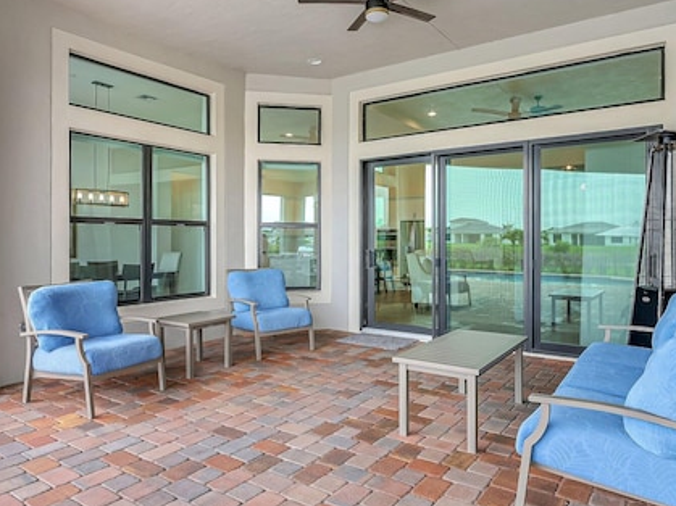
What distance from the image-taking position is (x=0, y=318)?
4.08m

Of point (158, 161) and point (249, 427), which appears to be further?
point (158, 161)

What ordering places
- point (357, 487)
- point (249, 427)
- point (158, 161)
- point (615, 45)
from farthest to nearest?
point (158, 161) → point (615, 45) → point (249, 427) → point (357, 487)

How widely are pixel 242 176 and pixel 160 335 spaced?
8.36ft

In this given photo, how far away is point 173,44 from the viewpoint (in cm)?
526

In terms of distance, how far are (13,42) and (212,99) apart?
2.12m

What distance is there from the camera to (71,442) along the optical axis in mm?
3014

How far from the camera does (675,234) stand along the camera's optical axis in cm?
414

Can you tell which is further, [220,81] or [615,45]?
[220,81]

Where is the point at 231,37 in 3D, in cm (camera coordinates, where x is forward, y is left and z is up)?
(508, 108, 220)

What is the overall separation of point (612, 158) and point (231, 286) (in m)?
4.00

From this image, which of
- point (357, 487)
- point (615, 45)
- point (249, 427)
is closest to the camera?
point (357, 487)

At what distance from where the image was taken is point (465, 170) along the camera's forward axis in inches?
217

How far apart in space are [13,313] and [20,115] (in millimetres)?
1632

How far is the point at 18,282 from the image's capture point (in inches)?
166

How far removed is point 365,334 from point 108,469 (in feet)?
12.4

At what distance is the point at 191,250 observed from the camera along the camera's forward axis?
5794 millimetres

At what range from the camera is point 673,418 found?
1789 millimetres

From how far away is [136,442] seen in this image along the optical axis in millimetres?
3012

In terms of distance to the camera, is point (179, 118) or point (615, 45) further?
point (179, 118)

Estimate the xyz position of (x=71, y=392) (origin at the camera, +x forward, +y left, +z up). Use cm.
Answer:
(395, 206, -108)

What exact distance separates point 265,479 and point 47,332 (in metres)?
2.04

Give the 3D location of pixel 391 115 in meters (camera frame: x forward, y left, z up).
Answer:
(6.01, -0.64, 1.67)
